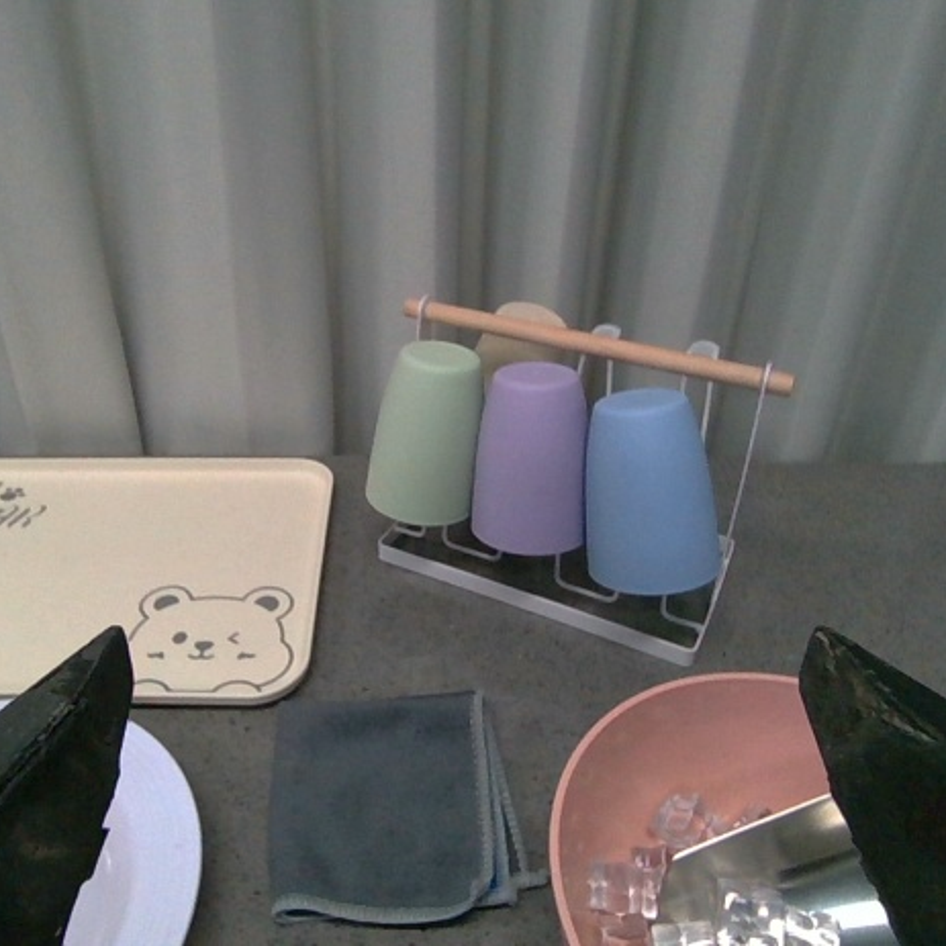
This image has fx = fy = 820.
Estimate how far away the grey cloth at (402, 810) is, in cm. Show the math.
Real size ≈ 12.4 cm
Endpoints: (271, 817), (512, 805)
Size in the image = √((512 - 271)² + (817 - 805)²) = 241 px
Distance from the camera = focal length × real size / size in the image = 820 × 12.4 / 241 = 42.2 cm
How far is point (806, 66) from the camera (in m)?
0.610
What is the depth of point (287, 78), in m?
0.588
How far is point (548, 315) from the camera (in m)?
0.595
